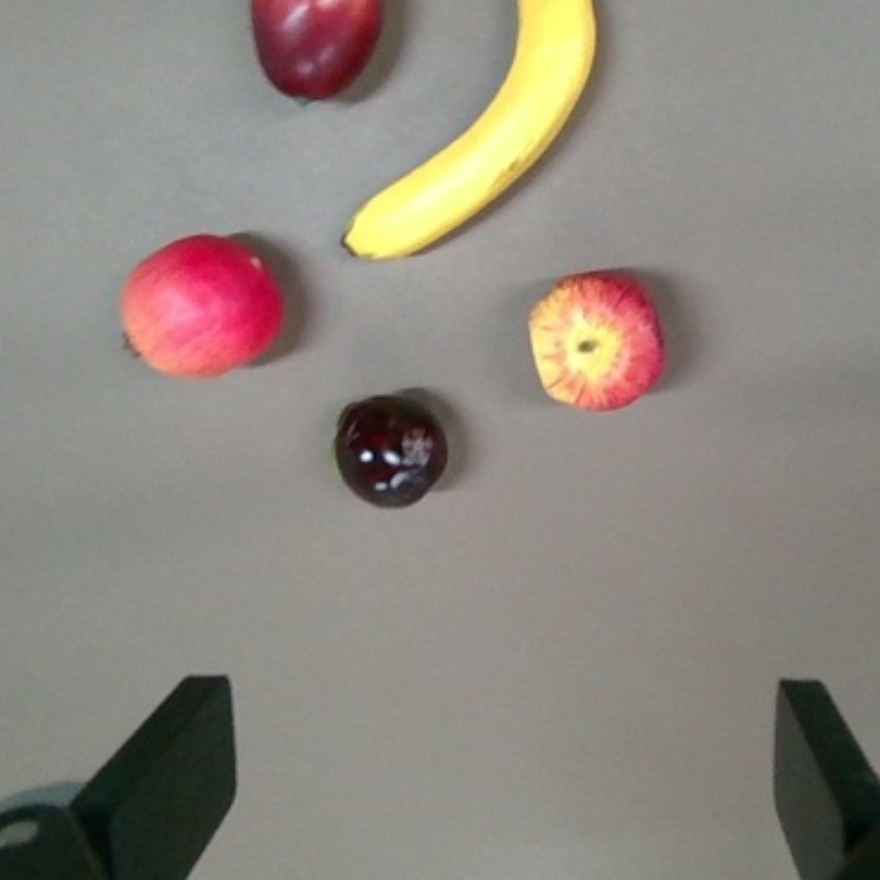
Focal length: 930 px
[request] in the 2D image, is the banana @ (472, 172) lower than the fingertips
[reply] No
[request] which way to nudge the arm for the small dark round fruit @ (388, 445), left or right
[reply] Left
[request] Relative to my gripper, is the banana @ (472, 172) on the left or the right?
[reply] Left
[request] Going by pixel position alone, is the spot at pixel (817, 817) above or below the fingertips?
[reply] Below
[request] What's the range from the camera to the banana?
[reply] 0.461 meters
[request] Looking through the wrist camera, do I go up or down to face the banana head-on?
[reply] Up
